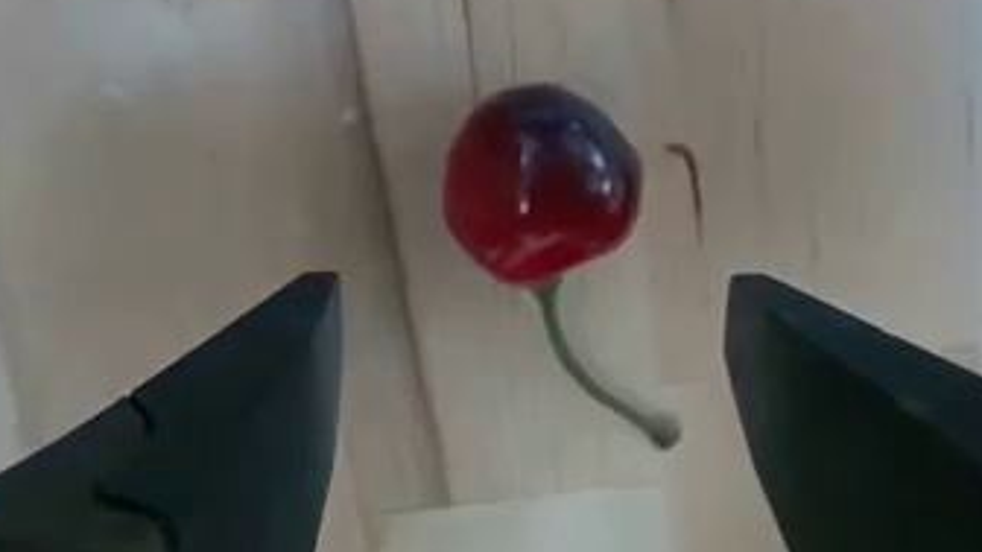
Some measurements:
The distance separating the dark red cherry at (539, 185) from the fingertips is 15mm.
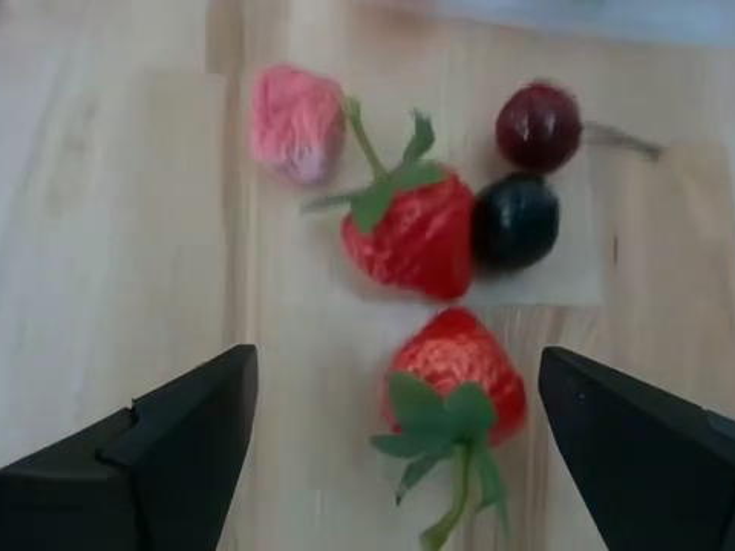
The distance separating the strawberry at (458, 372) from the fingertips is 14mm.
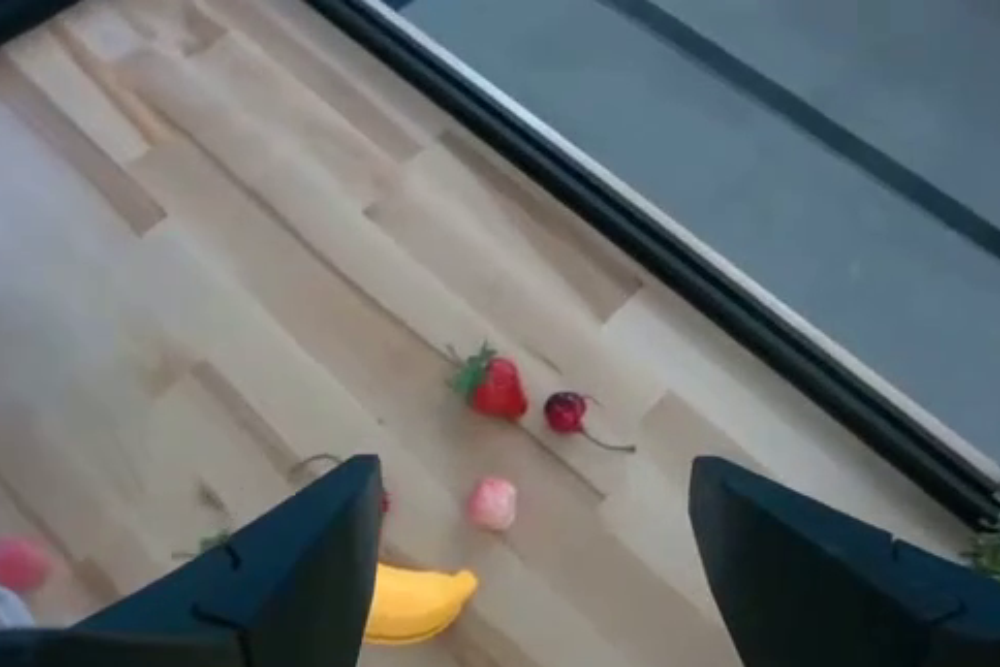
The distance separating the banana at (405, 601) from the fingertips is 230mm.
